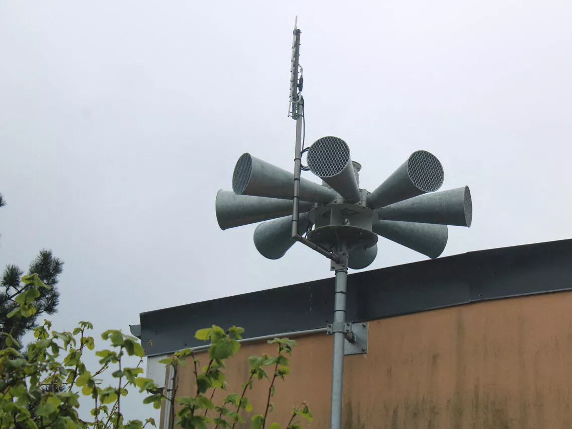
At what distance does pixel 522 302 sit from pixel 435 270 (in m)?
1.00

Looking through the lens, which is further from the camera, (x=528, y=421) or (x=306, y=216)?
(x=306, y=216)

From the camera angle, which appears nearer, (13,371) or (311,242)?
(13,371)

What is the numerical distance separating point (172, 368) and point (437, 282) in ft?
13.0

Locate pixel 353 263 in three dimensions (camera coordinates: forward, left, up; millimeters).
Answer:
(8902, -819, -599)

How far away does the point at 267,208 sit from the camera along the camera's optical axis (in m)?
7.91

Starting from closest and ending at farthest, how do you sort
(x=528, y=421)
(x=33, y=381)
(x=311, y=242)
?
(x=33, y=381), (x=528, y=421), (x=311, y=242)

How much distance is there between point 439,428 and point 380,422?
2.27ft

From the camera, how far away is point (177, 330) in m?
9.87

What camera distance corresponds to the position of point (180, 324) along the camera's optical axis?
9.86 metres

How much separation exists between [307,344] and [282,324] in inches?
18.5

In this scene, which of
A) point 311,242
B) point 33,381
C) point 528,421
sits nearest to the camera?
point 33,381

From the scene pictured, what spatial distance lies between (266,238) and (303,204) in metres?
0.96

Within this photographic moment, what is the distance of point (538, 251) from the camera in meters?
6.93

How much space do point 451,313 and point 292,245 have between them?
2.18 metres

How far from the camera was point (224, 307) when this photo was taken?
9412 mm

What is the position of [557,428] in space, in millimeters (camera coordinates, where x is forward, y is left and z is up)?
(6211, -2312, -1824)

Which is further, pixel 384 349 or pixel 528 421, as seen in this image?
pixel 384 349

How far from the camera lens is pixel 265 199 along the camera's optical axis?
7.94 m

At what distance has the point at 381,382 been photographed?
24.8ft

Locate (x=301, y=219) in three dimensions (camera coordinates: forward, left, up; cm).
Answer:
(810, -17, -5)

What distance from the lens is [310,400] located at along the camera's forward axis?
26.5 feet

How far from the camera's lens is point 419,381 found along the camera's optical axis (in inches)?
285
